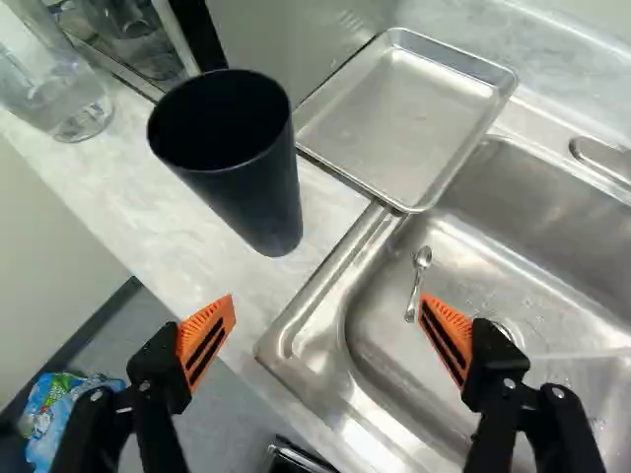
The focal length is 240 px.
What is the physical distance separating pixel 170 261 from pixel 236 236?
0.277 feet

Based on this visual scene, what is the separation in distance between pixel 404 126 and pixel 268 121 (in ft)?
0.84

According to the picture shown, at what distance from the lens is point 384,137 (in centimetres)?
35.1

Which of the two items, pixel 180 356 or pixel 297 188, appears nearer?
pixel 180 356

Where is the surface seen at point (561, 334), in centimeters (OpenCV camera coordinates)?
(44.8, 16.8, 43.6)

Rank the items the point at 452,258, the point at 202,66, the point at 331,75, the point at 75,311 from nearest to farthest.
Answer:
the point at 202,66
the point at 331,75
the point at 452,258
the point at 75,311

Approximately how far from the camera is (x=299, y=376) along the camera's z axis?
0.24 meters

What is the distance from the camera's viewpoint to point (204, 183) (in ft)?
0.45

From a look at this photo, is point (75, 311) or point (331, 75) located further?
point (75, 311)

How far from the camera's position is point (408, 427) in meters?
0.22

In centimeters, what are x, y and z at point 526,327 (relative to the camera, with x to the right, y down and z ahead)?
(39.0, 15.8, 44.9)

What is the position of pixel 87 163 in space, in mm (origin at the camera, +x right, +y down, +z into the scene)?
(-354, -124, 343)

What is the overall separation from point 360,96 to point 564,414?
1.427 feet

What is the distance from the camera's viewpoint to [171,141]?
156 mm

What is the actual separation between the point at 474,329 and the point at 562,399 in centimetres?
4.1

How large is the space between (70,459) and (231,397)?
3.616 ft

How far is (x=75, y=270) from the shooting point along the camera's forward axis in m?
0.88

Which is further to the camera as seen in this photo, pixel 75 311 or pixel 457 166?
pixel 75 311

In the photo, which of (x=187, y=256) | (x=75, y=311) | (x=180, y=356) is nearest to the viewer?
(x=180, y=356)

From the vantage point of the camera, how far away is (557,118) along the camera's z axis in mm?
360

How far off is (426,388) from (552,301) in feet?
0.99

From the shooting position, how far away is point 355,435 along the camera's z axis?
22.1 centimetres

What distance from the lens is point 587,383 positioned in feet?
1.33
